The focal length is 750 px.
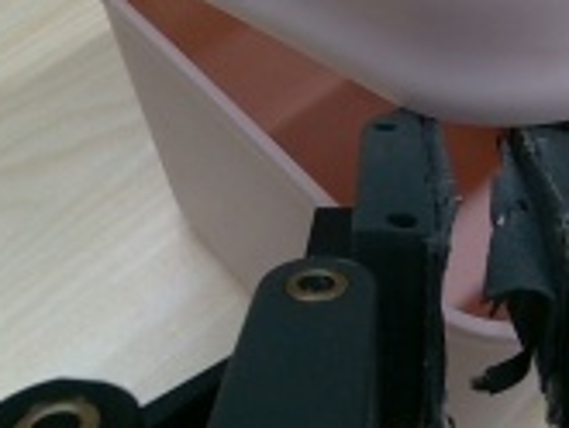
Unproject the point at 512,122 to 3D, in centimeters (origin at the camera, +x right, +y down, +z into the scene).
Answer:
(3.1, -1.2, 9.7)

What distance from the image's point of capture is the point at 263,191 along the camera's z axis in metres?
0.185

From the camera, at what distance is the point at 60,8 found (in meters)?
0.358

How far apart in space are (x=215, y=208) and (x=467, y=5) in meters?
0.157

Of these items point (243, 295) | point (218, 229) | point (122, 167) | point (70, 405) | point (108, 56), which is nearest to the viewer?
point (70, 405)

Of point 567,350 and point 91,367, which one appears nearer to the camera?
point 567,350

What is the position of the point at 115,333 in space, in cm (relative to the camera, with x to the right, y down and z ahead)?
(-5.6, 4.0, 27.5)

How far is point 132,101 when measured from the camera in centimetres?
32.6

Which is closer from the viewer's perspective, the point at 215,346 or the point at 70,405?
the point at 70,405

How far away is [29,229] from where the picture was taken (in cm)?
29.8

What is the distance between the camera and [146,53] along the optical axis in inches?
7.50

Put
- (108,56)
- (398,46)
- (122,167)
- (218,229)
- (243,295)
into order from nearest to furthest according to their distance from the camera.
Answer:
(398,46), (218,229), (243,295), (122,167), (108,56)

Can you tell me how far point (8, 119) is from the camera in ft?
1.070

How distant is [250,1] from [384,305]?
73mm

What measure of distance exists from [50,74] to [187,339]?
0.140 meters

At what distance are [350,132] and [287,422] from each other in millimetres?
254

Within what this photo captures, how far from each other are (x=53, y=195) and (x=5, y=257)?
2.9cm

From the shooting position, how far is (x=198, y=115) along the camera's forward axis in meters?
0.186

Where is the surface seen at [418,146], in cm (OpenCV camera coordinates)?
(1.7, -0.8, 9.3)

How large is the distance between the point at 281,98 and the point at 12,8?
0.141 meters

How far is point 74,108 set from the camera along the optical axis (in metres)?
0.327

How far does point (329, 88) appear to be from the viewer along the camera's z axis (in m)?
0.318

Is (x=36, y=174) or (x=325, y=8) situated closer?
(x=325, y=8)
